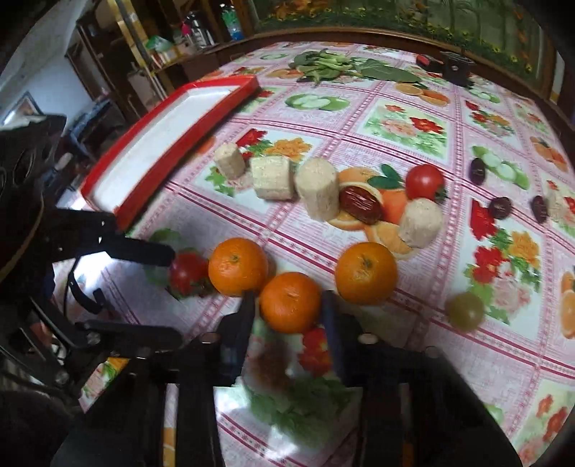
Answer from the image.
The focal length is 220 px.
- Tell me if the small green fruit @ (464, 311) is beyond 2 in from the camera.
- Yes.
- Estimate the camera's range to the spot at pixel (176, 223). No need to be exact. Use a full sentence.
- The spot at pixel (176, 223) sits 7 in from the camera.
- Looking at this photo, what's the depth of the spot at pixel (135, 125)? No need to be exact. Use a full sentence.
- The range from the camera to the spot at pixel (135, 125) is 12 in.
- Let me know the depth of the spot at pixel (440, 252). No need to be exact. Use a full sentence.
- From the lens, the spot at pixel (440, 252) is about 5 in away.
